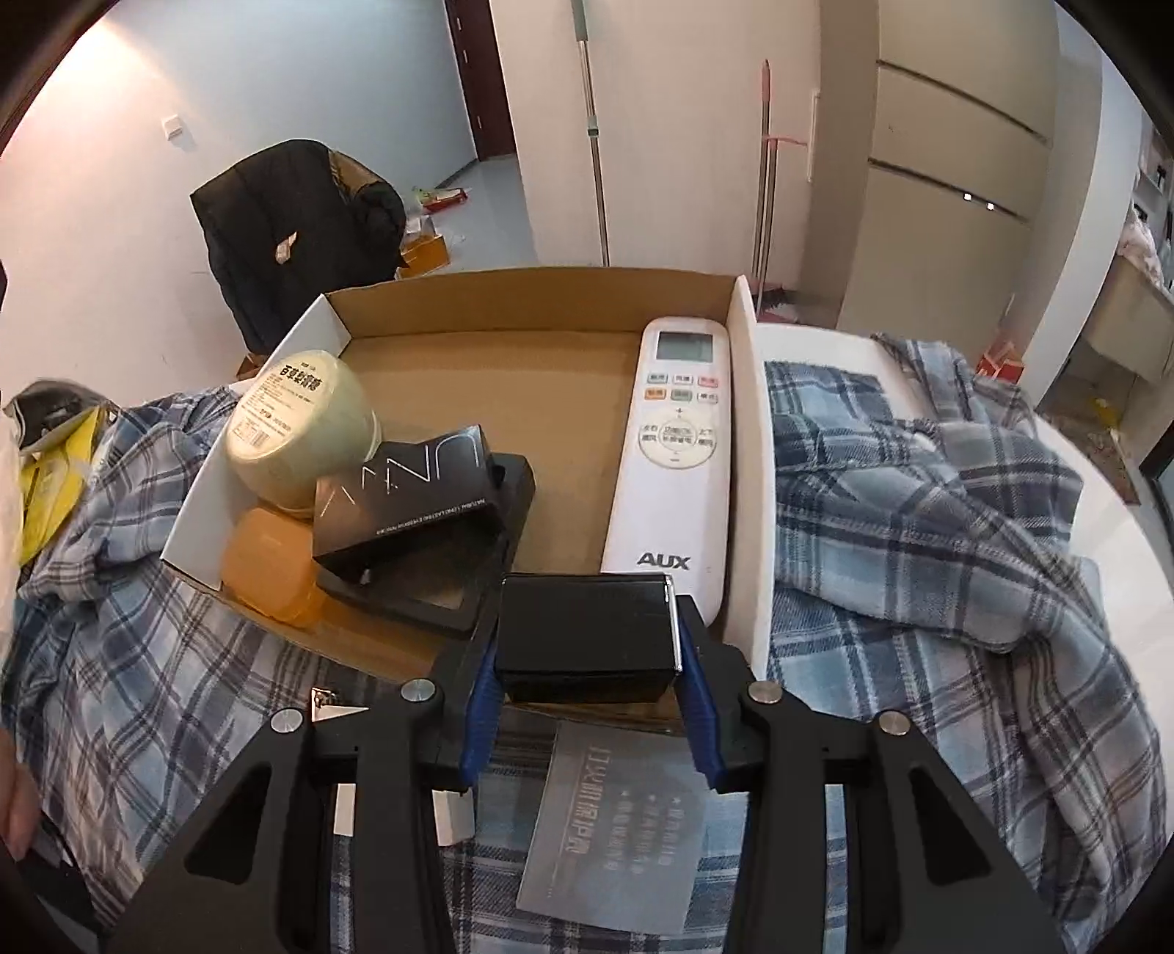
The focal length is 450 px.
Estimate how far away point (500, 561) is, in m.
0.150
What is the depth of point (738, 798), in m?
0.112
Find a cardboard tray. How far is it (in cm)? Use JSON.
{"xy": [527, 356], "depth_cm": 22.2}
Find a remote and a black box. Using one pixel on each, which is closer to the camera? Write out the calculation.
Remote: at (670, 508), depth ≈ 15.1 cm
Black box: at (572, 637), depth ≈ 9.6 cm
Depths: 9.6 < 15.1
Answer: black box
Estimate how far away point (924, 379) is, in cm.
19.2
